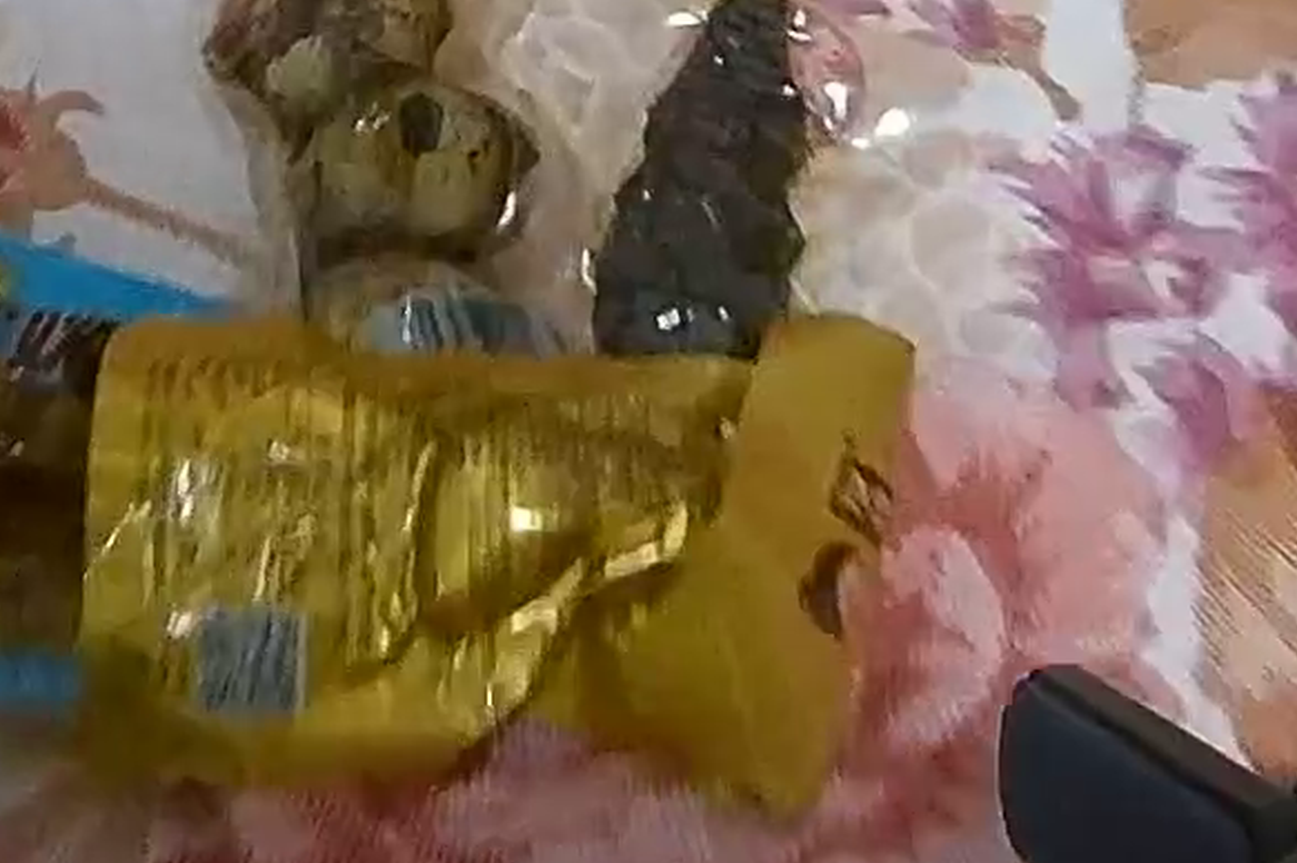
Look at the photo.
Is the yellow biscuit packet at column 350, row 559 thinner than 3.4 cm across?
no

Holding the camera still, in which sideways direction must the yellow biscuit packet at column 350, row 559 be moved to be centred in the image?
right

